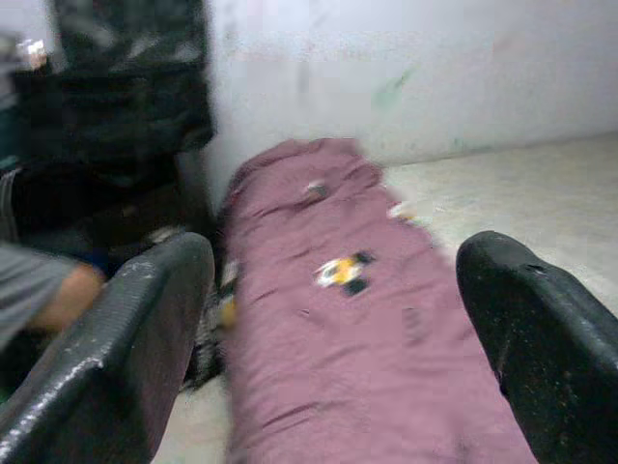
Query: I'd like the distance from the camera to the spot at pixel (474, 203).
Result: 108.4 cm.
Query: Checking: how far is the spot at pixel (255, 222) from my camera right now?
Result: 102.0 cm.
Query: What's the distance to the spot at pixel (300, 191) from the camera position?
Result: 112.1 cm.
